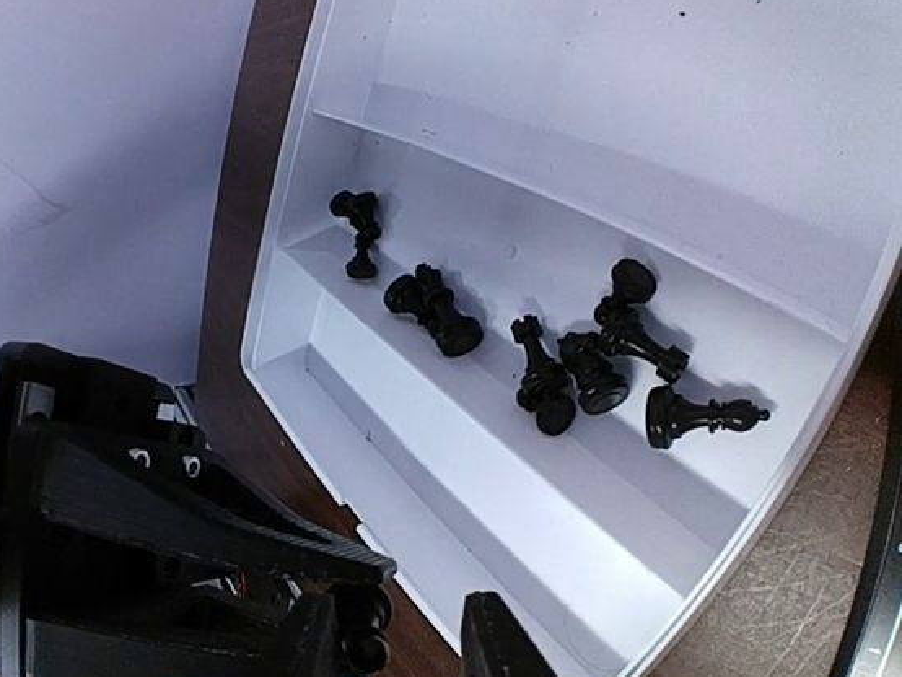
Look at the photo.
The gripper-frame move from the fingertips to the white partitioned plastic tray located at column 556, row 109 is 2.4 inches right, 3.3 inches up and 5.8 inches forward.
